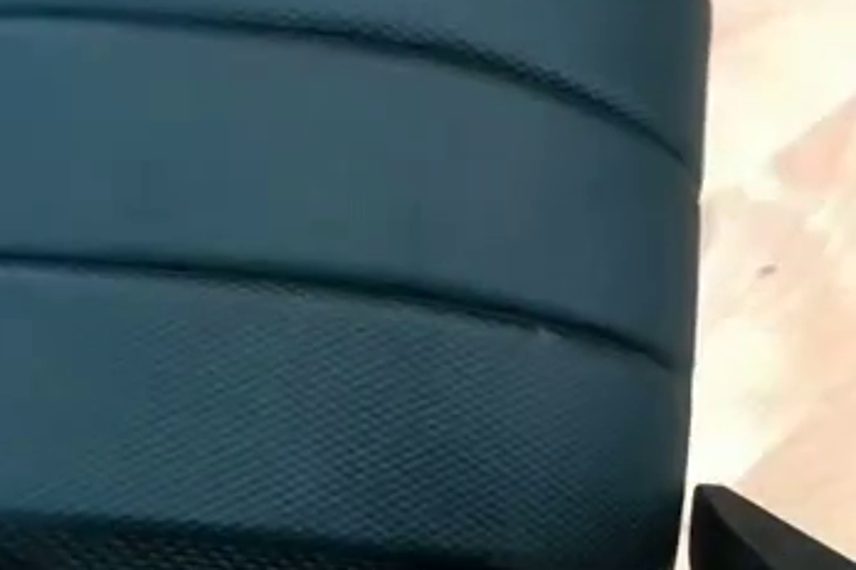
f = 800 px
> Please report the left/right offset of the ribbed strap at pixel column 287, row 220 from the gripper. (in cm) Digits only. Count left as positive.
3.3
